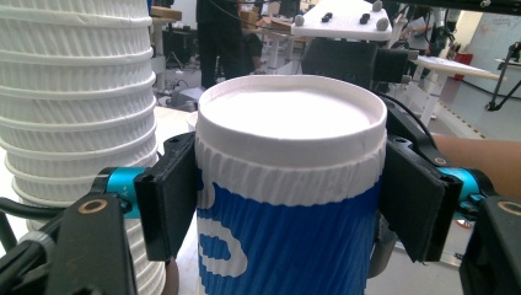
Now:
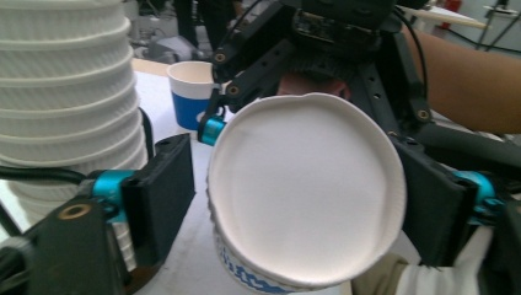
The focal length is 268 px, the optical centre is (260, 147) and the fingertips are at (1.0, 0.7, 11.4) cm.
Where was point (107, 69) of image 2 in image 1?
[131, 116]
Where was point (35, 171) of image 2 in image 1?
[53, 210]
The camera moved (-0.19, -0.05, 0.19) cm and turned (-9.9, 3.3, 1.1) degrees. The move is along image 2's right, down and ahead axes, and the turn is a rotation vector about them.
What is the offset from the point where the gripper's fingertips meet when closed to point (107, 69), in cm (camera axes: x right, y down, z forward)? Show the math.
Same point in image 1: (131, 116)
Lens distortion: small
Corrected for the turn = (131, 116) rotated by (9.9, -3.3, -1.1) degrees = (105, 69)
Shift in x = 105 − 107 = -2 px, too small to triangulate
Depth by eye ≈ 12.8 cm
Right of the camera = (x − centre x) × depth ÷ focal length = (107 − 260) × 12.8 ÷ 268 = -7.3 cm
Down from the camera = (y − centre y) × depth ÷ focal length = (69 − 147) × 12.8 ÷ 268 = -3.7 cm
Offset = (right, down, depth) − fingertips = (-7.3, -3.7, 12.8) − (1.0, 0.7, 11.4) = (-8.3, -4.4, 1.4) cm
Would the fingertips close on that exact spot? no
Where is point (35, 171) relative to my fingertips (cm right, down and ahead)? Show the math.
Same point in image 1: (53, 210)
Lens distortion: small
Corrected for the turn = (53, 210) rotated by (9.9, -3.3, -1.1) degrees = (34, 169)
Shift in y = 169 − 171 = -2 px, too small to triangulate
Depth by eye ≈ 13.2 cm
Right of the camera ≈ -11.3 cm
Down from the camera ≈ 1.2 cm
Offset = (right, down, depth) − fingertips = (-11.3, 1.2, 13.2) − (1.0, 0.7, 11.4) = (-12.3, 0.5, 1.8) cm
Would the fingertips close on that exact spot? no
